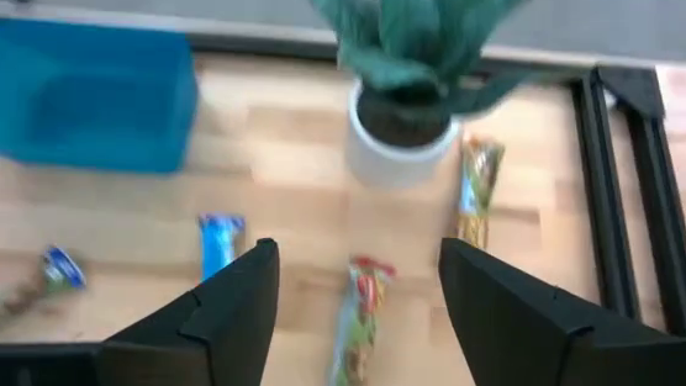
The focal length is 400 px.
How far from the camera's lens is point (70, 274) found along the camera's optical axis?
1.098 ft

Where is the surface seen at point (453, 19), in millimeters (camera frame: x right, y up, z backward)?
(67, 106, -245)

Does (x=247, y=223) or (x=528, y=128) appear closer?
(x=247, y=223)

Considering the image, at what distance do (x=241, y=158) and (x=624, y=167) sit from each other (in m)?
0.377

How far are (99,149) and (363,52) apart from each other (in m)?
0.244

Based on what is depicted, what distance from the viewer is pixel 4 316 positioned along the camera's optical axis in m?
0.318

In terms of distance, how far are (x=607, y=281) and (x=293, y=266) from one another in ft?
0.907

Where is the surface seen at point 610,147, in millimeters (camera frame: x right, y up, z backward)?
(257, 44, -392)

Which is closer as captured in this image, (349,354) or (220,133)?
(349,354)

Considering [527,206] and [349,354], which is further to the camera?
[527,206]

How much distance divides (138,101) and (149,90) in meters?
0.016

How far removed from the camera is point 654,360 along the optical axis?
0.047 m

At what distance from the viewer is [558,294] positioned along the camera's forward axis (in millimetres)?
74

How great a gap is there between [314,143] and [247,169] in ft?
0.230

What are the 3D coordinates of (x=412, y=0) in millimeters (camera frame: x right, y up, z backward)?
(42, 115, -241)

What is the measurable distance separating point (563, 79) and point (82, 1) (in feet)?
5.208

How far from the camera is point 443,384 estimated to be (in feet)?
1.088

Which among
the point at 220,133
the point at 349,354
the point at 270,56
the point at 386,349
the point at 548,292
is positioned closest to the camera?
the point at 548,292

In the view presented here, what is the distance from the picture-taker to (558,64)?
42.5 centimetres

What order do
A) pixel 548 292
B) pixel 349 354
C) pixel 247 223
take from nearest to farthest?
pixel 548 292, pixel 349 354, pixel 247 223

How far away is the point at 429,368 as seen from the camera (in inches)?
13.21

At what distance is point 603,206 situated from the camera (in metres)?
0.374

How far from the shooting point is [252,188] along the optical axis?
1.255 ft
